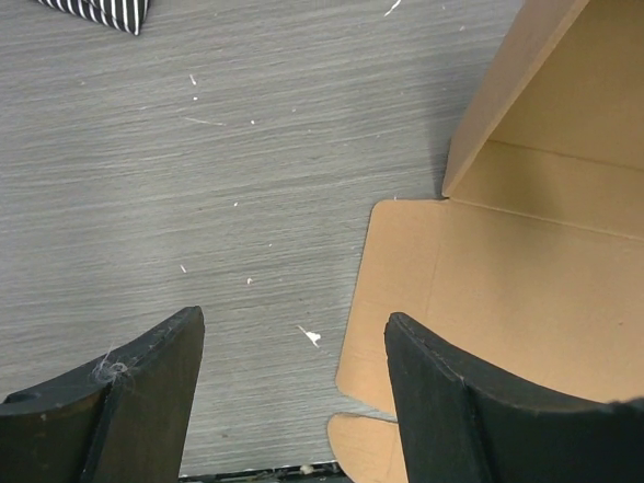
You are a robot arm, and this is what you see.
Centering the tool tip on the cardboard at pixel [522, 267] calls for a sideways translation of 0.182 metres right.
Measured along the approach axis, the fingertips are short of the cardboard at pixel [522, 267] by 0.134 metres.
